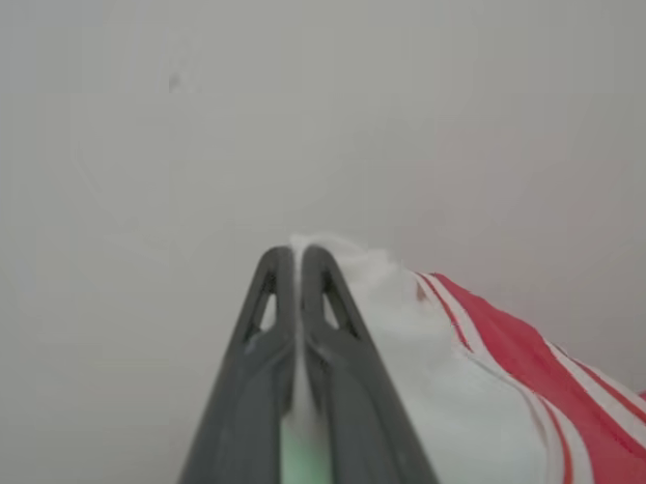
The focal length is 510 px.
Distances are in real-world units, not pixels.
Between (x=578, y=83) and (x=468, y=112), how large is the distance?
63 mm

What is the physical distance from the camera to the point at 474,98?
11.10 inches

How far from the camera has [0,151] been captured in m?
0.306

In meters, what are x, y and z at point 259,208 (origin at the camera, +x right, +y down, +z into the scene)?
(-0.037, -0.020, 0.301)

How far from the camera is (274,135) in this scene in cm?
29.0

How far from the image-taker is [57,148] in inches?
12.04

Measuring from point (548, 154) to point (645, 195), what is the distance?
70 mm

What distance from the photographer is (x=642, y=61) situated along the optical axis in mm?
283

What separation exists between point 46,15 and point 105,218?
0.425ft

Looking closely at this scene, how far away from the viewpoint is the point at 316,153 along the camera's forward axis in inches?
11.33

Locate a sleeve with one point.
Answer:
[457,388]

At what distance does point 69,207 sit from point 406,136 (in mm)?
213

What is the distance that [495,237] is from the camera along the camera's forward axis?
0.315m

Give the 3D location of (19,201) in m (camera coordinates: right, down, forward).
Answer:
(-0.193, -0.025, 0.315)

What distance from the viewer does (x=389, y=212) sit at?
0.304 metres
